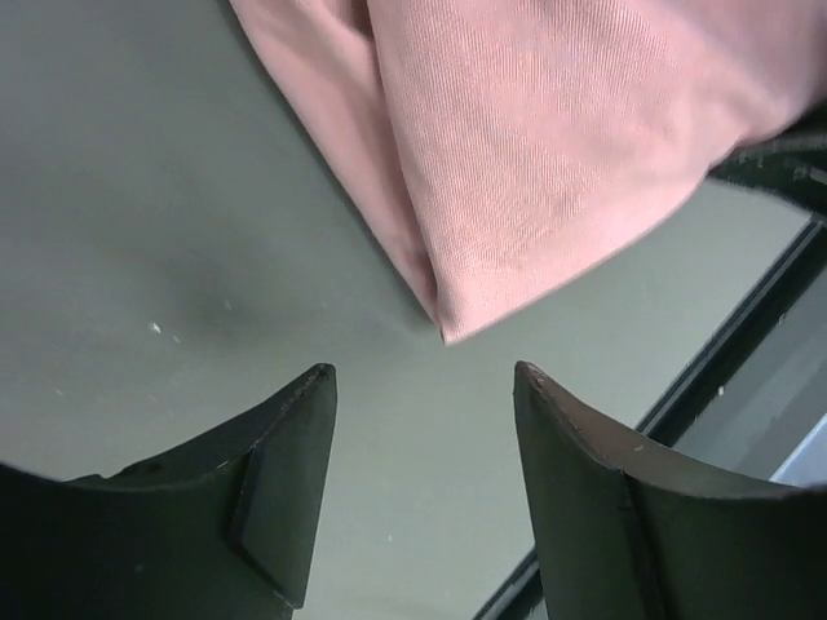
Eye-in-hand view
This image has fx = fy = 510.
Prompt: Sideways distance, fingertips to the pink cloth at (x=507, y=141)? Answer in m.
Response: 0.022 m to the right.

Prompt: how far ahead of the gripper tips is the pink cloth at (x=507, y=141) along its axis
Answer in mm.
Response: Approx. 40 mm.

